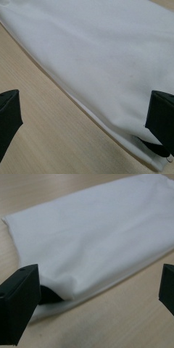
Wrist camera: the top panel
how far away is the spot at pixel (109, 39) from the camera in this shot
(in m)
0.210 meters
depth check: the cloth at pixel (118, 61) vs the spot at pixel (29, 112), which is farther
the cloth at pixel (118, 61)
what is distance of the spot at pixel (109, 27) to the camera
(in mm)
222 millimeters
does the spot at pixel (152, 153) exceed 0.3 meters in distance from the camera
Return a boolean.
false
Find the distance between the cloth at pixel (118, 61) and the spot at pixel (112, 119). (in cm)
7.3 centimeters
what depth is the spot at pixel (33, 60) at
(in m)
0.191 meters
